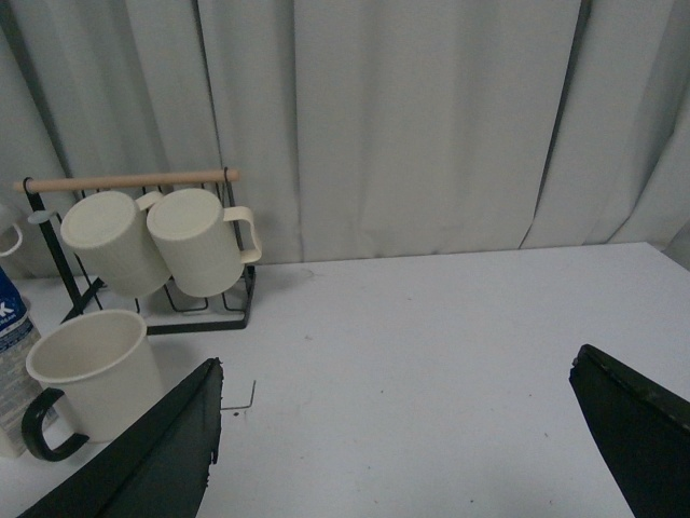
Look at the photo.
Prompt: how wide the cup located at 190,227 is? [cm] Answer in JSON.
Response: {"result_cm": 10.0}

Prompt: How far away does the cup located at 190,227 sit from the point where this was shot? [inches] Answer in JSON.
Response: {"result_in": 16.4}

